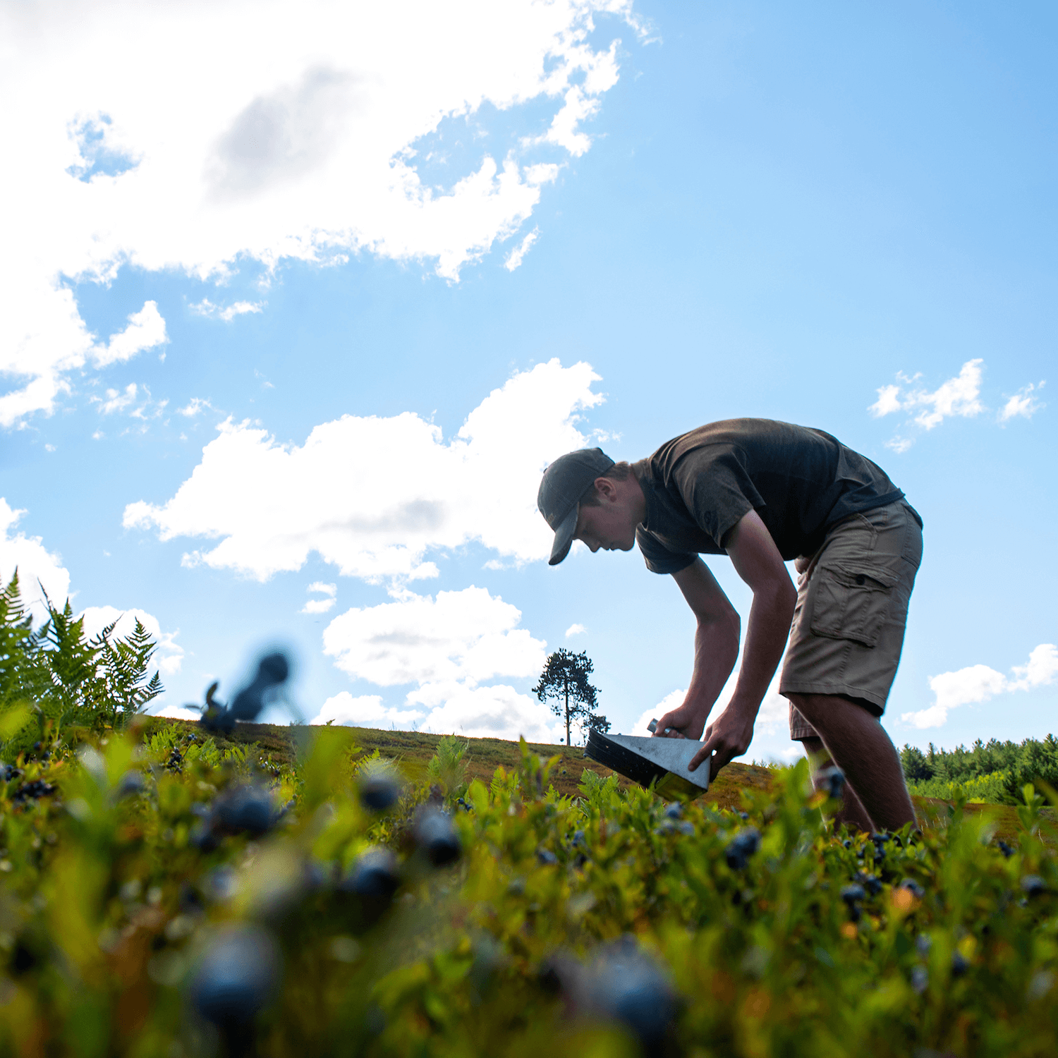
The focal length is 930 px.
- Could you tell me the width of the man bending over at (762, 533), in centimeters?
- 69.1 centimeters
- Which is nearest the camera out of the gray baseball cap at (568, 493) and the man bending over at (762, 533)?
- the man bending over
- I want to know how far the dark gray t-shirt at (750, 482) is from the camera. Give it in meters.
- 1.847 meters
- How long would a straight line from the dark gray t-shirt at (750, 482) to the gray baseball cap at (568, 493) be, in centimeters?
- 47.5 centimeters
